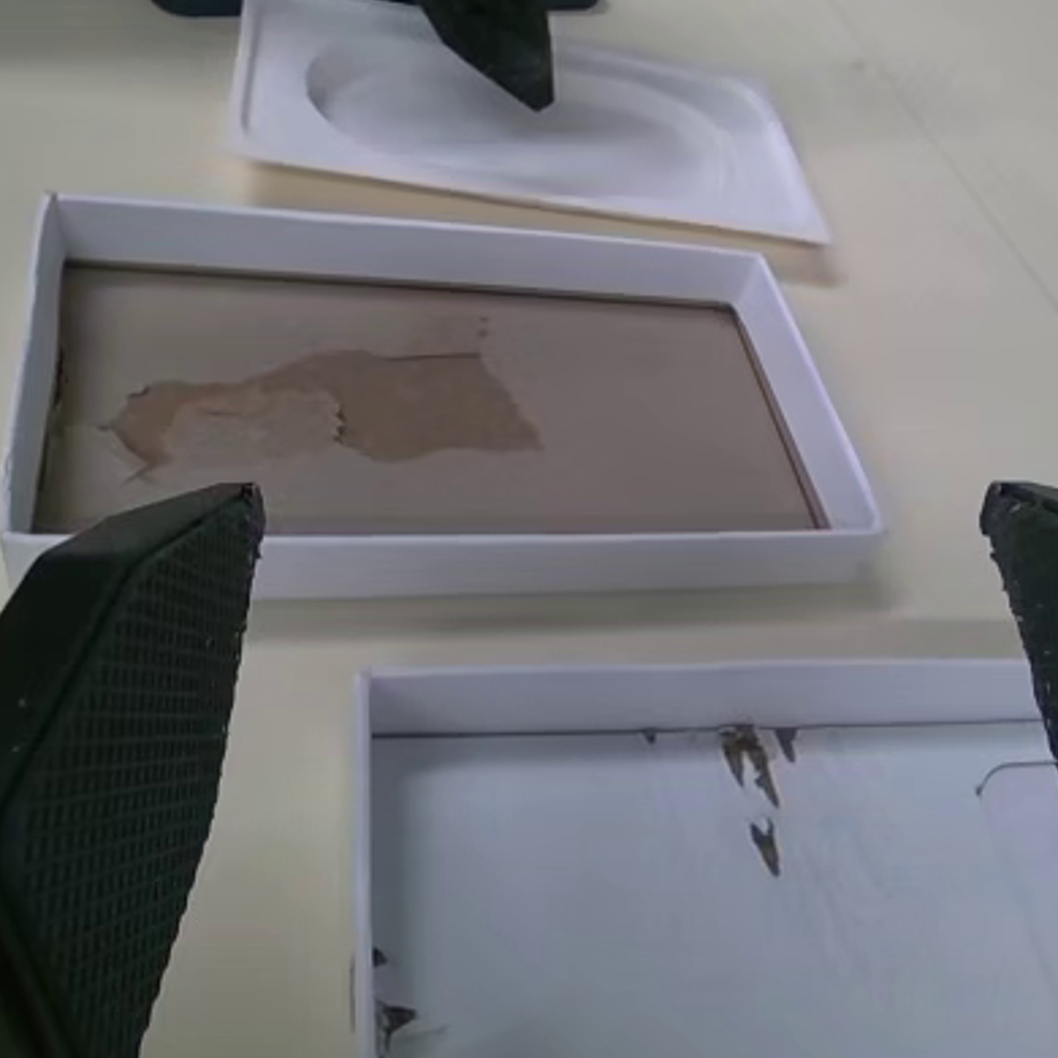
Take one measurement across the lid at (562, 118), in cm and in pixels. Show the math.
Physical size ≈ 17.1 cm
Endpoints: (237, 66), (797, 157)
Size in the image = √((797 - 237)² + (157 - 66)²) = 567 px
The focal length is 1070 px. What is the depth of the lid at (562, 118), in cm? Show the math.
Depth = focal length · physical size / size in the image = 1070 · 17.1 / 567 = 32.3 cm
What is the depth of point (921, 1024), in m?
0.175
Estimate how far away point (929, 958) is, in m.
0.182
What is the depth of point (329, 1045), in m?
0.157
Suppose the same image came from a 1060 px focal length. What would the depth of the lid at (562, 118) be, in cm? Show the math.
Depth = focal length · physical size / size in the image = 1060 · 17.1 / 567 = 32.0 cm
